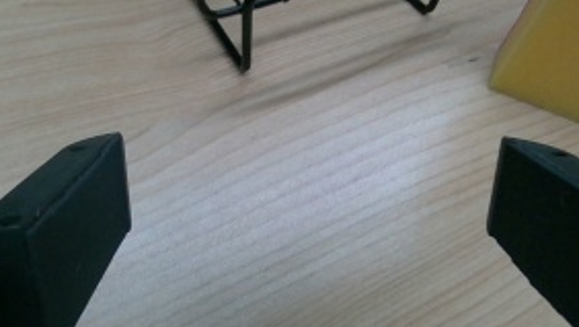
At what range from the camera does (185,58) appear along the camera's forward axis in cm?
19.7

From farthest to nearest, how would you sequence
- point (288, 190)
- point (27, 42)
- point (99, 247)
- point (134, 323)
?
1. point (27, 42)
2. point (288, 190)
3. point (134, 323)
4. point (99, 247)

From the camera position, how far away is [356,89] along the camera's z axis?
0.200 meters

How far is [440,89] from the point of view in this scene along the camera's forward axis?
0.206 metres

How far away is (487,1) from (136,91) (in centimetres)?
19.5

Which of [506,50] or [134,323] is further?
[506,50]

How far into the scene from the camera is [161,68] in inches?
7.58

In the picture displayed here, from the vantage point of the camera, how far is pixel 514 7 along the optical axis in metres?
0.246

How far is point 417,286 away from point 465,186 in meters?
0.048

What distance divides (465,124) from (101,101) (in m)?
0.155

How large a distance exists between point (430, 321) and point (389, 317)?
0.044 feet

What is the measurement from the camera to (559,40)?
0.178 metres

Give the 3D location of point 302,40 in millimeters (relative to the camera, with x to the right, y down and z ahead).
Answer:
(6, -60, 212)

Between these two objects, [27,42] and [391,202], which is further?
[27,42]

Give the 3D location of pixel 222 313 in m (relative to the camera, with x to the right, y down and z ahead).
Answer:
(-0.021, 0.047, 0.142)

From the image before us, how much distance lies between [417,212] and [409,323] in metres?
0.041

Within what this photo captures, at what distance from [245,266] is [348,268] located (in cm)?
3.5

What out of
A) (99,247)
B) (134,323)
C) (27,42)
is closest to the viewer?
(99,247)

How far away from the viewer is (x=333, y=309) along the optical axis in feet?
0.485

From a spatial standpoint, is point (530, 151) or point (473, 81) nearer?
point (530, 151)

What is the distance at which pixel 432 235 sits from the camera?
0.544 ft

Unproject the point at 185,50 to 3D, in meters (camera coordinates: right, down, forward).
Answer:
(-0.048, -0.052, 0.200)

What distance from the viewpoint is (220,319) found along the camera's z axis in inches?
5.57
